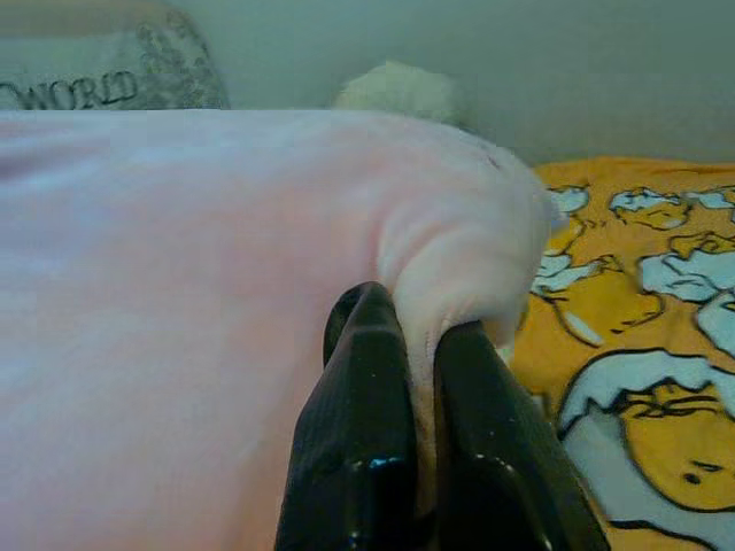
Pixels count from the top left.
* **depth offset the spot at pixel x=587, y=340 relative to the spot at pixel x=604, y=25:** -37.9 centimetres.
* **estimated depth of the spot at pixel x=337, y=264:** 12.0 centimetres.
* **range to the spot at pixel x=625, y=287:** 52.7 centimetres.
